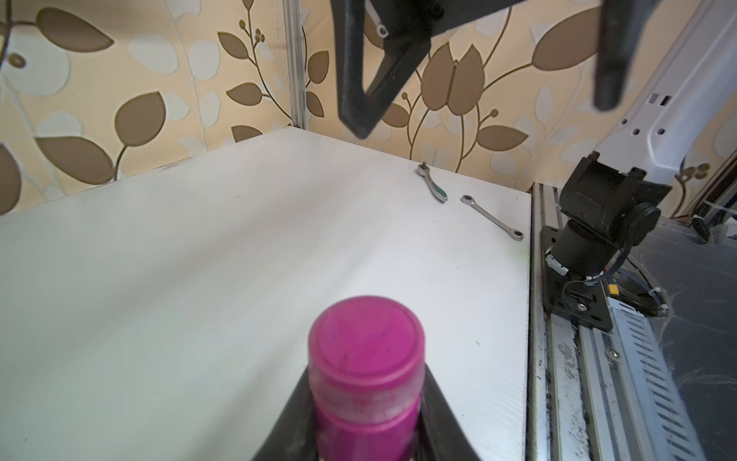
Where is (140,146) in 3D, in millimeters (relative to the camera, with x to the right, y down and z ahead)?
(-455, -155, 513)

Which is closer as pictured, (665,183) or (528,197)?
(665,183)

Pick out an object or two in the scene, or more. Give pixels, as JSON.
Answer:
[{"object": "paint jar", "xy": [365, 415]}]

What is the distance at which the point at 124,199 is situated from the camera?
0.430 meters

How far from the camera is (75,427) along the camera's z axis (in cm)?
19.4

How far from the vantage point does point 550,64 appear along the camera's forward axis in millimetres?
521

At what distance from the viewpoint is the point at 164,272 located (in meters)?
0.315

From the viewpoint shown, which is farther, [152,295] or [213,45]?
[213,45]

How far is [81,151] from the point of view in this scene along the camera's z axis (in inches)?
17.36

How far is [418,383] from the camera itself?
7.3cm

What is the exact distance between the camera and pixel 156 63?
0.497m

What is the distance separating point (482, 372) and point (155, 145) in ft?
2.266

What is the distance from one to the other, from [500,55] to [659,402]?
590 mm

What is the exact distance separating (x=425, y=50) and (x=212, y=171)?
530mm

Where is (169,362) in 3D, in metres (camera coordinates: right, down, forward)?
(-0.183, 0.115, 0.236)

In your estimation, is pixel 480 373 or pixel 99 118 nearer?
pixel 480 373

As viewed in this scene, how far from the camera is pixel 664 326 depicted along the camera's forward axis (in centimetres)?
30.7

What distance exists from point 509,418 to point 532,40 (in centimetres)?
62.3
